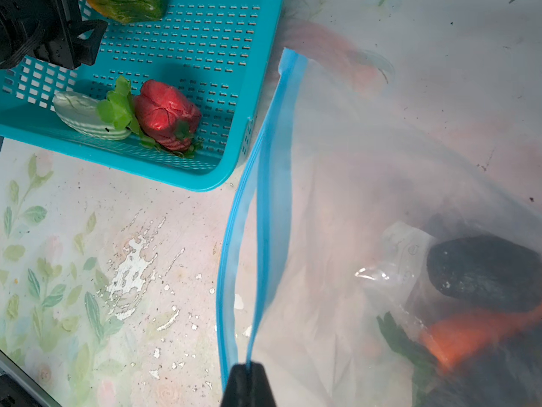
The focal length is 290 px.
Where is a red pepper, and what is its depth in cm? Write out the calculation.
Position in the image: (166, 114)
Opposite edges: (137, 96), (193, 133)
Size in the image = sqrt((193 - 137)^2 + (133 - 96)^2) = 67 px
Actual size: about 7.0 cm
Depth = focal length * actual size / size in the image = 290 * 7.0 / 67 = 30.3 cm
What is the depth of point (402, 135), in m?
0.282
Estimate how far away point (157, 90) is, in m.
0.309
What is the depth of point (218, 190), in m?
0.349
